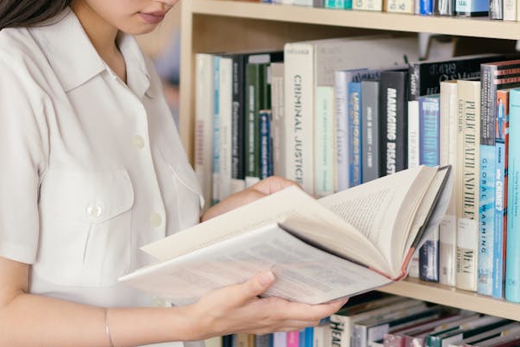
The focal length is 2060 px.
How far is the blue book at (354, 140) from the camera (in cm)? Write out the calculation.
Edge pixels: (355, 81), (354, 186)
Real size ~ 14.1 cm
Size in the image = sqrt((355 - 354)**2 + (186 - 81)**2) = 105 px
Distance = focal length * real size / size in the image = 2060 * 14.1 / 105 = 276.6 cm
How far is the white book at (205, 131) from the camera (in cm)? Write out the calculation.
Edge pixels: (206, 53), (205, 209)
Real size ~ 22.3 cm
Size in the image = sqrt((206 - 205)**2 + (209 - 53)**2) = 156 px
Distance = focal length * real size / size in the image = 2060 * 22.3 / 156 = 294.5 cm
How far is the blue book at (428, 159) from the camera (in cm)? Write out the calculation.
Edge pixels: (429, 95), (429, 281)
Real size ~ 24.3 cm
Size in the image = 281 - 95 = 186 px
Distance = focal length * real size / size in the image = 2060 * 24.3 / 186 = 269.1 cm
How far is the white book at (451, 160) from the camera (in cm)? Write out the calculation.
Edge pixels: (449, 81), (447, 286)
Real size ~ 26.5 cm
Size in the image = sqrt((449 - 447)**2 + (286 - 81)**2) = 205 px
Distance = focal length * real size / size in the image = 2060 * 26.5 / 205 = 266.3 cm
